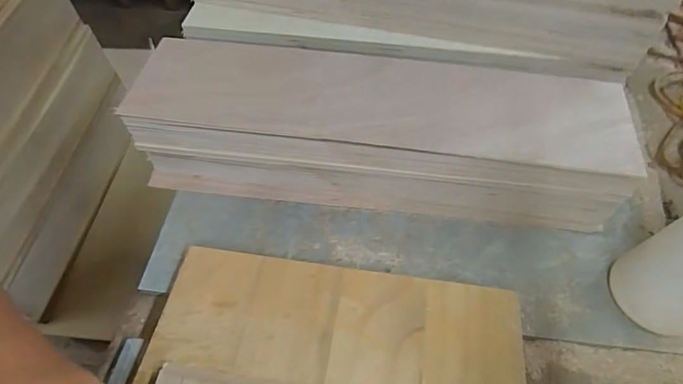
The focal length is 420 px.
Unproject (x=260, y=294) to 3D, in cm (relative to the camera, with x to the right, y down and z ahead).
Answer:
(-6.0, 7.6, 31.2)

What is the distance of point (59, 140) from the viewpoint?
22.78 inches

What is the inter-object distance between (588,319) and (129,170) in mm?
646

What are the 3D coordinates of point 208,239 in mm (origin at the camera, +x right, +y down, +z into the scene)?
(-109, 39, 345)

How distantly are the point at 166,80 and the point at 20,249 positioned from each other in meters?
0.33

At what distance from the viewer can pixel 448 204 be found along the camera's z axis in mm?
345

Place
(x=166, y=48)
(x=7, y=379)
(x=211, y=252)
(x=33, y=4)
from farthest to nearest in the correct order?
(x=33, y=4) → (x=166, y=48) → (x=211, y=252) → (x=7, y=379)

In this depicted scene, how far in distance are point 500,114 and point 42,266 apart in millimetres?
640

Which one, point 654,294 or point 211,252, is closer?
point 654,294

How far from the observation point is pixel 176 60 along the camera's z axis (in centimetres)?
36.0

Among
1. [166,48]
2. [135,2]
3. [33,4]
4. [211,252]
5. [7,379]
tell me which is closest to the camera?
[7,379]

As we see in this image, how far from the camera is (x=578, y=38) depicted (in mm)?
316

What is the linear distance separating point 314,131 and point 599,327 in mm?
247

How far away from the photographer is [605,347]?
29.6 centimetres

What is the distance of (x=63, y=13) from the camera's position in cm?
59.7

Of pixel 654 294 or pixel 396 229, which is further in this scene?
pixel 396 229

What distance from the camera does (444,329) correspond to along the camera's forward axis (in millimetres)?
289

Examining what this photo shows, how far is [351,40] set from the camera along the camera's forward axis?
0.36 metres

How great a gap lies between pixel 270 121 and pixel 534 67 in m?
0.22

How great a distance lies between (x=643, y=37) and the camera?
0.992 ft

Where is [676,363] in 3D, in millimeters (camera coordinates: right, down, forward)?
(230, 118, 289)

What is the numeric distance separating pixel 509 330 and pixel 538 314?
0.117ft

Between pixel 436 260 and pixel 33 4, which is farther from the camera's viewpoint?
pixel 33 4
